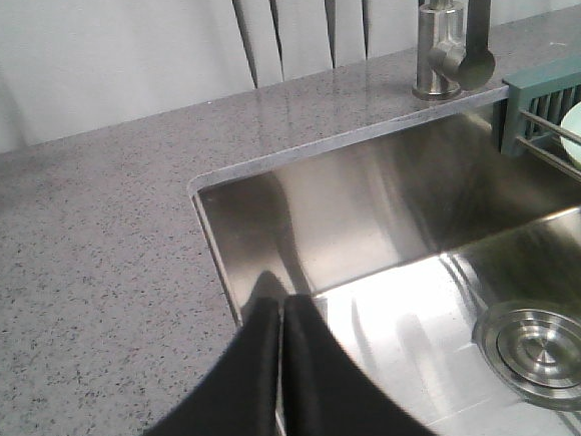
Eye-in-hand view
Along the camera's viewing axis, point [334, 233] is 0.58 meters out.
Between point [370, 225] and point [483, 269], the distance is 0.15 meters.
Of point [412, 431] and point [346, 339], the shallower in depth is point [412, 431].
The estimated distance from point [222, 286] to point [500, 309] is 0.36 meters.
